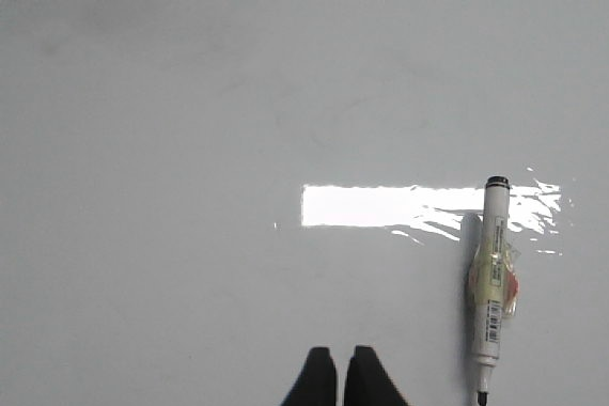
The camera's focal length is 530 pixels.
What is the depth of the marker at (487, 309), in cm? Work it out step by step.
Real span ≈ 13.7 cm
Endpoints: (485, 405), (492, 177)
Span in the image = √((492 − 485)² + (405 − 177)²) = 228 px
Distance = focal length × real span ÷ span in the image = 530 × 13.7 ÷ 228 = 31.8 cm
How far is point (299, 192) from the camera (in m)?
0.34
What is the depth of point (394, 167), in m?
0.36
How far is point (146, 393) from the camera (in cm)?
27.8
